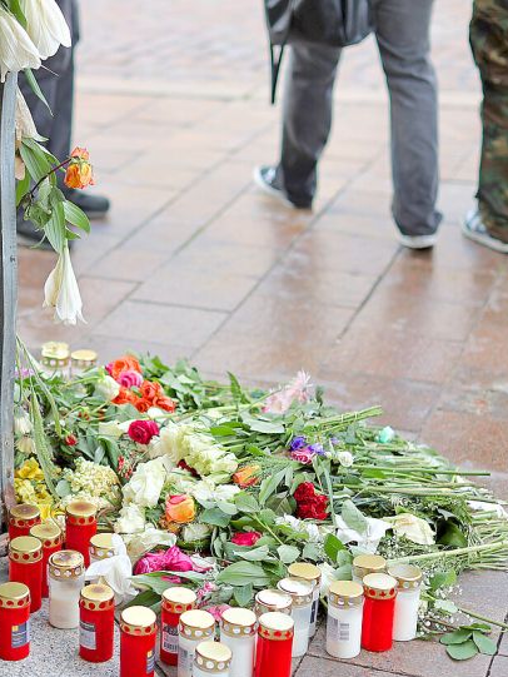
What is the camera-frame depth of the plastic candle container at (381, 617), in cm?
266.2
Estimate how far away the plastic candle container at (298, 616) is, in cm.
264.5
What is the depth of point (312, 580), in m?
2.691
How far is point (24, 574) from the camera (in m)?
2.805
